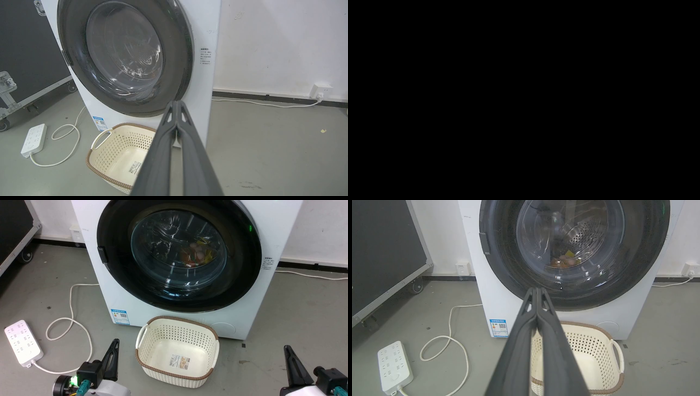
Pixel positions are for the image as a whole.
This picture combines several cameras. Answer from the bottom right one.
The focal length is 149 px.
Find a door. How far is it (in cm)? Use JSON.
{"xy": [497, 267], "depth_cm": 45.9}
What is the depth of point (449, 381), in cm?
54.7
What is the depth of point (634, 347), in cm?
65.6
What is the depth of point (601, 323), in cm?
60.1
